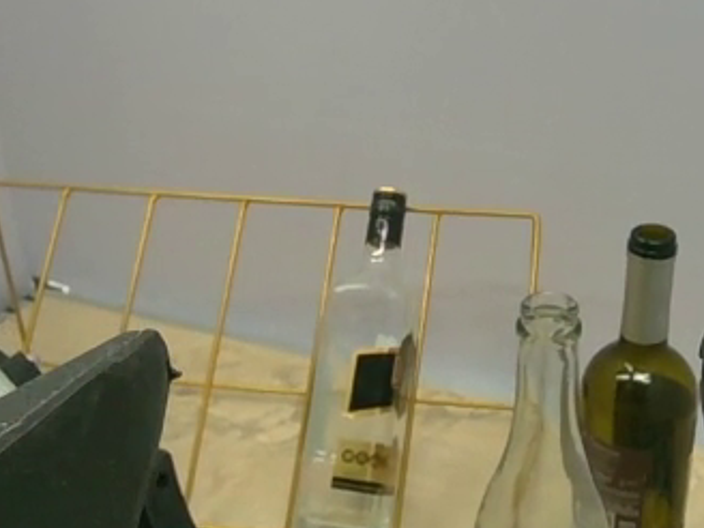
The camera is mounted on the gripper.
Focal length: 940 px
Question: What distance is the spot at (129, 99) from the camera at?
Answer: 989 millimeters

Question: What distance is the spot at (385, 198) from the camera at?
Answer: 754 millimeters

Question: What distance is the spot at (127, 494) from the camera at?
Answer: 137 millimeters

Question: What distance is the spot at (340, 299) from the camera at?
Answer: 729 millimeters

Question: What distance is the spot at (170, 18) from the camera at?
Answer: 921 millimeters

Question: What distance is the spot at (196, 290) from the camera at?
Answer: 1063 millimeters

